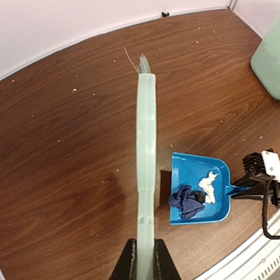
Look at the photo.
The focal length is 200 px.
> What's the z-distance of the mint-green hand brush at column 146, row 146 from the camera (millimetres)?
96 millimetres.
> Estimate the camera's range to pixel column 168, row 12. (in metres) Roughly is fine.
0.63 metres.
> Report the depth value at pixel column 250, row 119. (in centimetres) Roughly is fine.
47 centimetres.
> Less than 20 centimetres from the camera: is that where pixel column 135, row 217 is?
No.
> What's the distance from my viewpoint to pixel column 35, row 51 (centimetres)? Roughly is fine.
51 centimetres.
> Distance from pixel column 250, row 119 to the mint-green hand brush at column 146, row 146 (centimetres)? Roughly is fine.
48 centimetres.
